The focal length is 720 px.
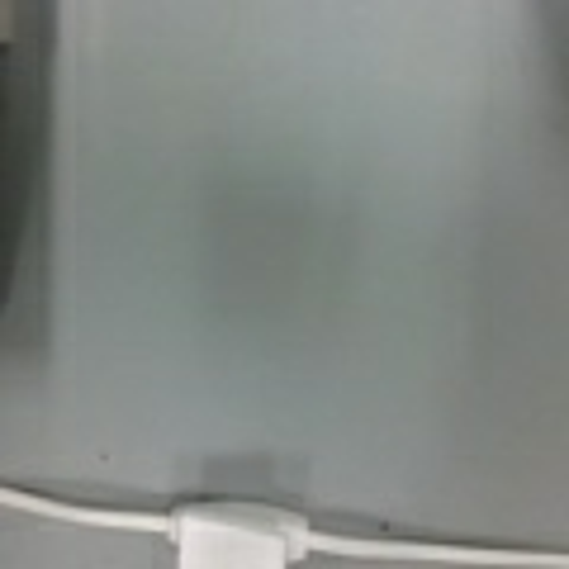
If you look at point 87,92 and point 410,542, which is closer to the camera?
point 87,92

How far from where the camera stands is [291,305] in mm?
292

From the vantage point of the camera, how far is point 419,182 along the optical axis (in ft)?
0.927

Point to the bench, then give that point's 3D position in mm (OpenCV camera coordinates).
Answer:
(310, 239), at (1, -27, 287)

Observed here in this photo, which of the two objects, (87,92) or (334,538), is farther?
(334,538)

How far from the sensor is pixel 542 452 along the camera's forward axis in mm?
306

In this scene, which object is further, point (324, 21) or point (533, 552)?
point (533, 552)

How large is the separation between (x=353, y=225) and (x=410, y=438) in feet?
0.309

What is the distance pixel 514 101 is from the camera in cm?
27.7

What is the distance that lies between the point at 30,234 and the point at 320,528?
17.3 cm

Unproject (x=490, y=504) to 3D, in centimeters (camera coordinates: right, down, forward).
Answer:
(7.9, 8.6, 31.2)

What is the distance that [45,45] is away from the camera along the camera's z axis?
0.277 metres

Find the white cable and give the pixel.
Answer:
[239, 528]

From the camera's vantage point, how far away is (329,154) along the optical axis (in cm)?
28.2

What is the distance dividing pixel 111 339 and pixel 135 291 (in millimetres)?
22

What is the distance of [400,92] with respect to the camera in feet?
0.909

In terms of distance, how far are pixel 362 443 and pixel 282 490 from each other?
0.041 m

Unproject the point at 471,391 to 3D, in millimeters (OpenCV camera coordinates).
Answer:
(68, 35, 300)

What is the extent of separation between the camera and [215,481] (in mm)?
310
